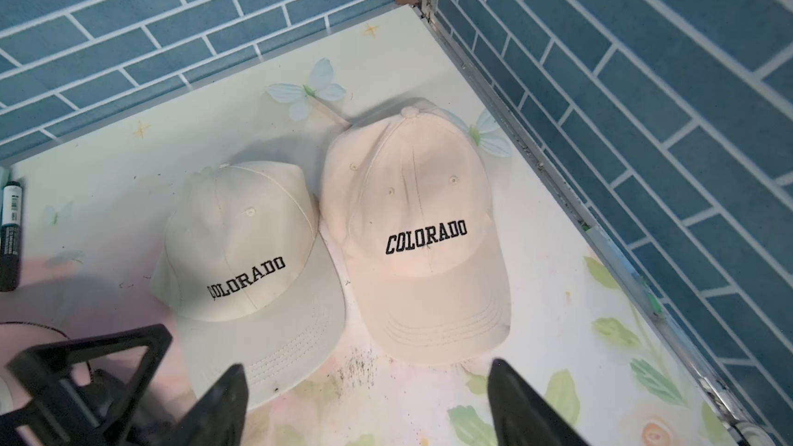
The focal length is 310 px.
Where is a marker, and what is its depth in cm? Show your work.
Position in the image: (10, 232)
Opposite edges: (7, 291), (13, 181)
Size in pixels = sqrt((13 - 7)**2 + (291 - 181)**2) = 110 px
Real size ~ 14.5 cm
Distance = focal length * real size / size in pixels = 310 * 14.5 / 110 = 40.9 cm
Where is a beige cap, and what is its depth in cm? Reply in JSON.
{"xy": [406, 191], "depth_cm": 30.9}
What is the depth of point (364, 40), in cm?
51.3
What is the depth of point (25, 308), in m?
0.376
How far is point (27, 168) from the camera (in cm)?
46.0
